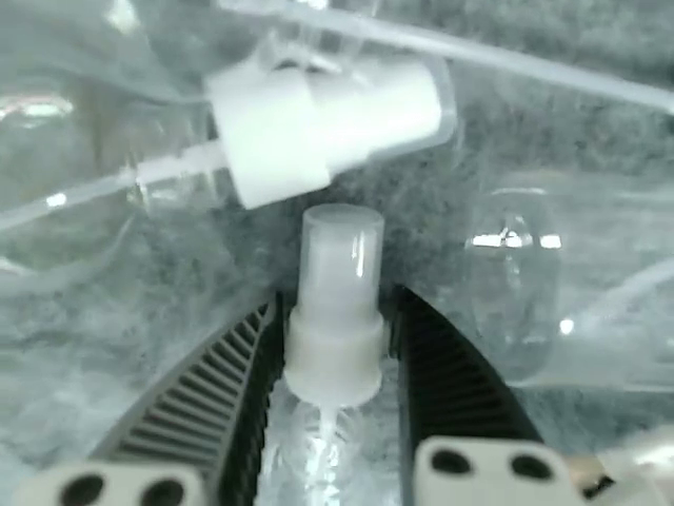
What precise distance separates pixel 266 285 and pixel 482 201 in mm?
57

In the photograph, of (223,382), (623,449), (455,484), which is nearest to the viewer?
(455,484)

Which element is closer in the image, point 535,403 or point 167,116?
point 167,116

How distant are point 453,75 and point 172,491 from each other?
0.093m

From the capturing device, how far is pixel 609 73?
0.331ft

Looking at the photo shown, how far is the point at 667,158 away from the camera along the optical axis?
0.109 metres

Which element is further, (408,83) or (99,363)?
(99,363)

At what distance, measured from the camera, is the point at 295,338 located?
0.376ft

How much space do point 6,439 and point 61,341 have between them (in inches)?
1.69

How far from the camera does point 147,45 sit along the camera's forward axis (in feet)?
0.309

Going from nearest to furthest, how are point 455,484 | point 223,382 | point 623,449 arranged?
point 455,484
point 223,382
point 623,449

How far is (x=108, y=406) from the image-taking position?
136 mm

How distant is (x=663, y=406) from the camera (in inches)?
5.61

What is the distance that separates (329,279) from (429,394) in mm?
32

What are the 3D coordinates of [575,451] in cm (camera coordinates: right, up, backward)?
(7.5, -6.0, -14.9)

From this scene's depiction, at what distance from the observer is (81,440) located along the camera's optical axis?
0.141 meters

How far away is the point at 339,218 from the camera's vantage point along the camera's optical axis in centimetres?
10.4

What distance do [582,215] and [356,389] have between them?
6.8 centimetres

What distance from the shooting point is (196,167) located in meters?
0.101

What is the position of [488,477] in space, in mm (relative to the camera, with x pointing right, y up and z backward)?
(23, -32, -71)

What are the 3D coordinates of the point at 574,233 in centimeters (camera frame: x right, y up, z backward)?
(5.8, 0.6, -11.6)

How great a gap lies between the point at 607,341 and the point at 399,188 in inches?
2.92

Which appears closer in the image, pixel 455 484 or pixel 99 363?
pixel 455 484
